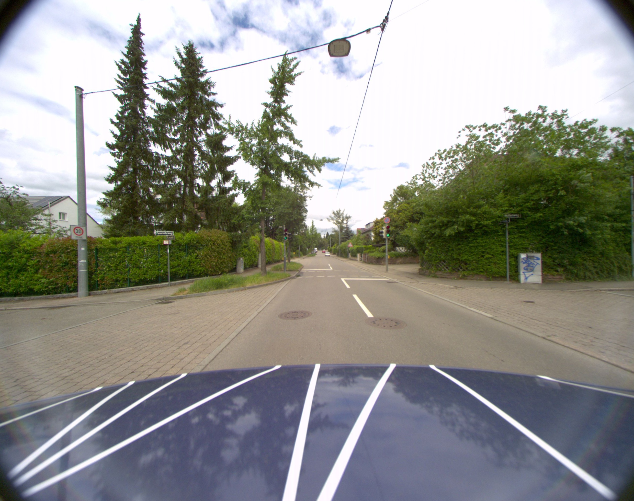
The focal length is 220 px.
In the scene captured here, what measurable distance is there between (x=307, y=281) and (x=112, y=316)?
27.3ft

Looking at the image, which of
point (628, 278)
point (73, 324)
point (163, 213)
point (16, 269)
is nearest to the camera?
point (73, 324)

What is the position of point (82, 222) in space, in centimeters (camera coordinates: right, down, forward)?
(-3152, -413, 2978)

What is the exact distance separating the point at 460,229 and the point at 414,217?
45.5ft

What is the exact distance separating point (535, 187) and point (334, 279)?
379 inches

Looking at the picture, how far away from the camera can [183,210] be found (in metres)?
14.0

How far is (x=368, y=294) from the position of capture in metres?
8.39

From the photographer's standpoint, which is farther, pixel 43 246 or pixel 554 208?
pixel 43 246

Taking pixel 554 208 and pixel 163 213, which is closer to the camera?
pixel 554 208

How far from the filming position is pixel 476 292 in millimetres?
8399

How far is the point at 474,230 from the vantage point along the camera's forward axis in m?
9.40

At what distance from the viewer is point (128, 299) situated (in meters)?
9.40

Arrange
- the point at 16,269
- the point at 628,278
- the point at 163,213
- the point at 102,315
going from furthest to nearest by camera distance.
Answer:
the point at 163,213 → the point at 16,269 → the point at 628,278 → the point at 102,315

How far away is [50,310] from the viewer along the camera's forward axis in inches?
329

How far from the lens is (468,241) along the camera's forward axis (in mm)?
9927

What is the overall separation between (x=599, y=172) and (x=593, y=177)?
12.7 inches

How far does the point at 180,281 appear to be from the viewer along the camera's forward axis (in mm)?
12192

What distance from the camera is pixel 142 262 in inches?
421

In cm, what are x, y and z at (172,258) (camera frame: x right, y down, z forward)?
(-749, 29, 1146)

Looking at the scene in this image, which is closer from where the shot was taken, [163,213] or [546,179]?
[546,179]

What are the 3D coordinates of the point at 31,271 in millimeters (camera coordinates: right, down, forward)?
(-12797, 821, 9927)

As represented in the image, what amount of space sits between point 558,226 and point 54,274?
20636 millimetres

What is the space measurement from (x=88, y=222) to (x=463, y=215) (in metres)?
43.3
